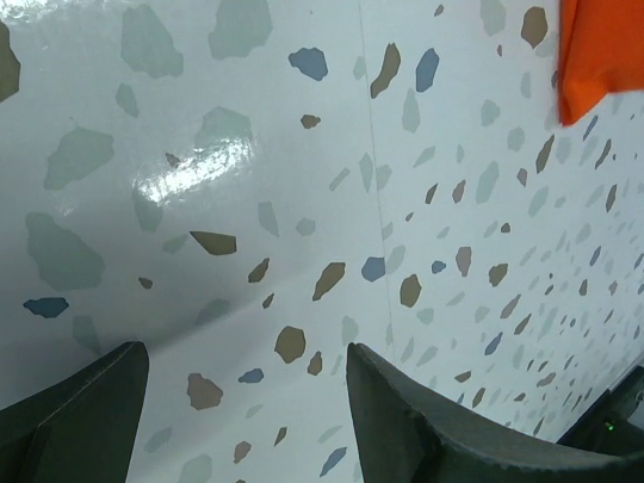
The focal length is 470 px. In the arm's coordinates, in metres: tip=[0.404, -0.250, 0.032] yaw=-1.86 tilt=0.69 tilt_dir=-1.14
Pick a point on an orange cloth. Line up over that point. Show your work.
Orange cloth: at (602, 14)
Spot straight below the gripper: (214, 323)
Offset right in the image ~ 0.189 m
Offset up in the image ~ 0.108 m
Image right, in the arm's axes = (cos(yaw), sin(yaw)) = (cos(-1.86), sin(-1.86)) = (-0.285, -0.958)
Image up, in the arm's axes = (-sin(yaw), cos(yaw)) = (0.958, -0.285)
Move = offset right * image right + offset up * image up = 0.189 * (-0.285, -0.958) + 0.108 * (0.958, -0.285) = (0.050, -0.212) m
New position = tip + move = (0.404, -0.250) + (0.050, -0.212) = (0.454, -0.462) m
Distance to move = sqrt(0.050**2 + (-0.212)**2) = 0.218 m
Already lined up (within 0.02 m)? 0.218 >= 0.02, so no
